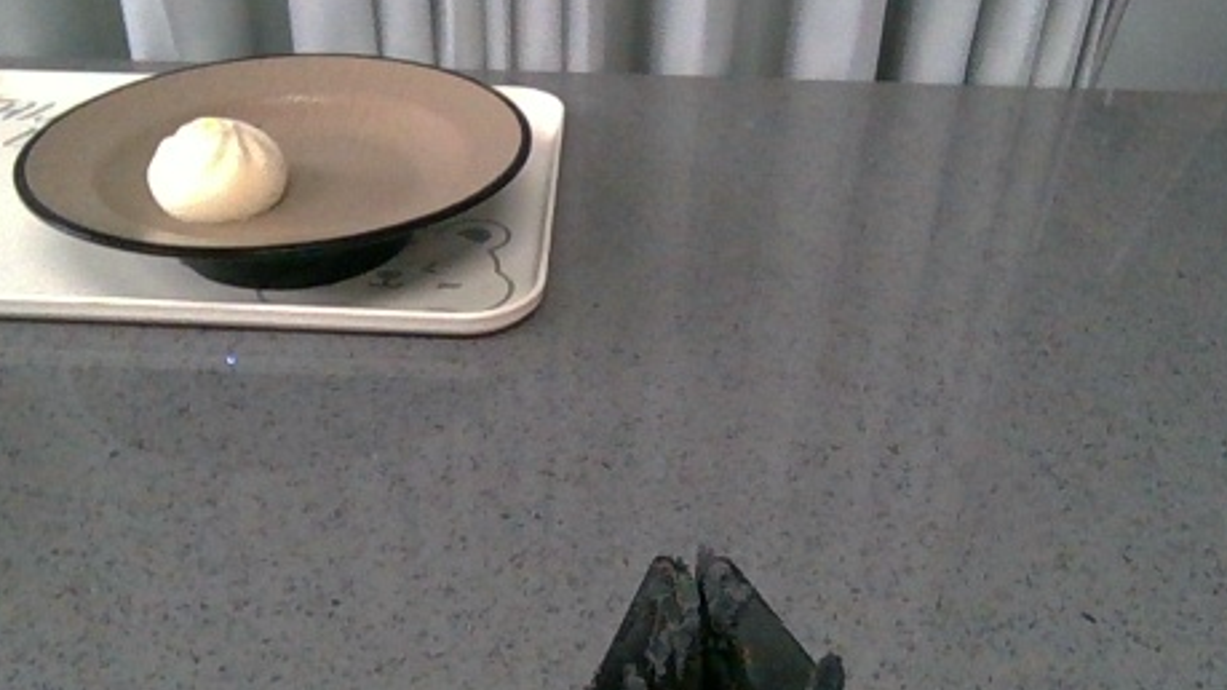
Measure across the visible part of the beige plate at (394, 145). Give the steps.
Actual size ≈ 22.4 cm
Edges: (16, 167), (529, 144)
Apparent size = √((529 - 16)² + (167 - 144)²) = 514 px
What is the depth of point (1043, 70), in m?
0.73
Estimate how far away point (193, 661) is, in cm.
29.8
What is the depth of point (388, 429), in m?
0.39
